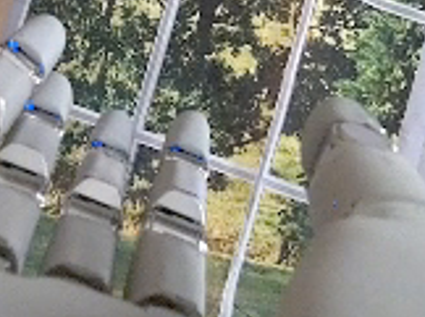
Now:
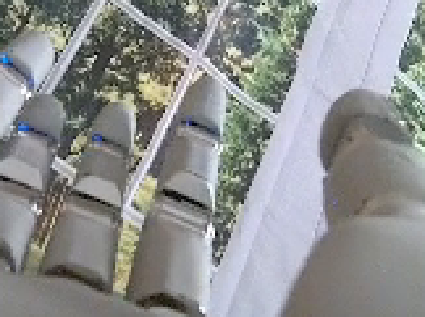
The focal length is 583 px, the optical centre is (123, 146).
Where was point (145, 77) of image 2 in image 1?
[260, 19]
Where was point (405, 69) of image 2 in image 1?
out of view
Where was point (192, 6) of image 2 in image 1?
out of view
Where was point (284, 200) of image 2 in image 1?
out of view
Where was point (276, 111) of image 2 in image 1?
out of view
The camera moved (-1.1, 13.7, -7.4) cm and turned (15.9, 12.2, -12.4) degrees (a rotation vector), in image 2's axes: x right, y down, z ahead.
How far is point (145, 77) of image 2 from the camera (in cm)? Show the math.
Same point in image 1: (260, 19)
Lens distortion: small, but non-square pixels can throw off triangulation
Depth by eye ~ 66.5 cm
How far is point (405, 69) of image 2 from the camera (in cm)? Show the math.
Same point in image 1: out of view, so can't triangulate
Depth by eye ~ 83.5 cm
